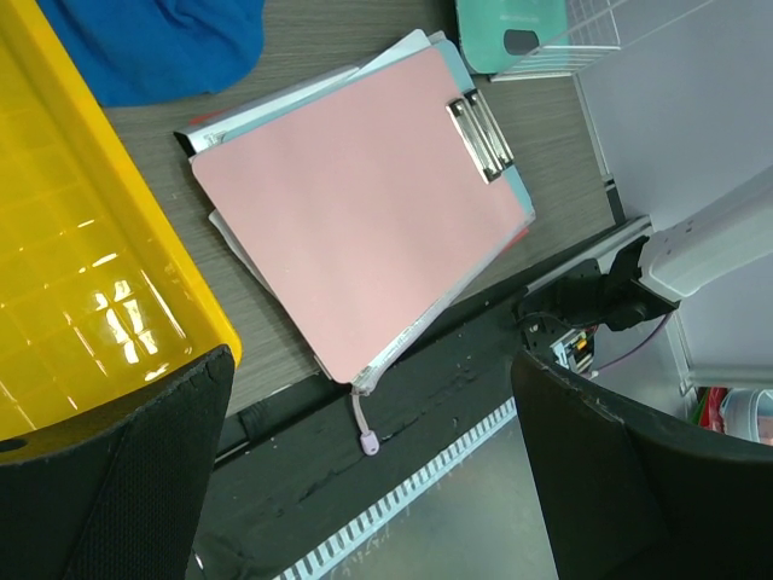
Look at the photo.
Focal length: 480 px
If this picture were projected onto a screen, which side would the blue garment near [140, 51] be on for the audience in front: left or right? left
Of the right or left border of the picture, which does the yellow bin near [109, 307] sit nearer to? left
